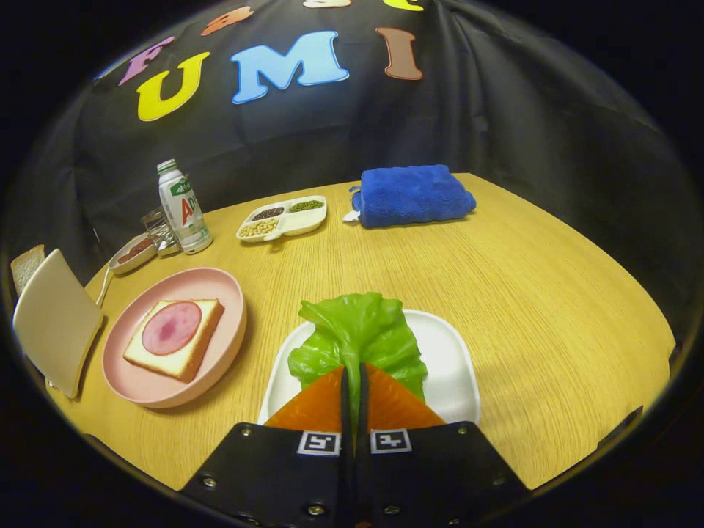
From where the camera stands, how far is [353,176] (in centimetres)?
73.0

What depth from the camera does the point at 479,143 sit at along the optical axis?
60.8 cm

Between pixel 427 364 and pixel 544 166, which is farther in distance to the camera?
pixel 544 166

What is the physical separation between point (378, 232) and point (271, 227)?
0.559ft

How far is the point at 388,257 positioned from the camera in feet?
0.94

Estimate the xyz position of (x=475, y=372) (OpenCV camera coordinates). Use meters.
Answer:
(0.091, 0.090, 0.143)

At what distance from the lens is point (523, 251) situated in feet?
0.85

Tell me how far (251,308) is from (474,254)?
0.27m

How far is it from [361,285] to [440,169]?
0.29 m

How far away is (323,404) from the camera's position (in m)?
0.09

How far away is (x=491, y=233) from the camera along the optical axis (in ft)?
1.01

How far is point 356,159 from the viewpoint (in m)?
0.70

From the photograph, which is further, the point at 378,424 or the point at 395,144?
the point at 395,144

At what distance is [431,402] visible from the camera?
0.419ft

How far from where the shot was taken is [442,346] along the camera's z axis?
16.4 centimetres

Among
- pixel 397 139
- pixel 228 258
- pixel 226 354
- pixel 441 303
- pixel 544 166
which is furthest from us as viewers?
pixel 397 139

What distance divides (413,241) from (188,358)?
0.30 meters

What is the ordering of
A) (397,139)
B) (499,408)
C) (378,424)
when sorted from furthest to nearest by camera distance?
1. (397,139)
2. (499,408)
3. (378,424)

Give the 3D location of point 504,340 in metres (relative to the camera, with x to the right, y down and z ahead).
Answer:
(0.126, 0.071, 0.159)

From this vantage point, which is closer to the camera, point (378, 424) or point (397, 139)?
point (378, 424)

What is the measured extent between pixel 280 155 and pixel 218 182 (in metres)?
0.23

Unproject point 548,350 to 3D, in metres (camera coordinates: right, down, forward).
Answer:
(0.164, 0.081, 0.138)

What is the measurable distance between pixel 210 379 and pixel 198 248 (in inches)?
12.53
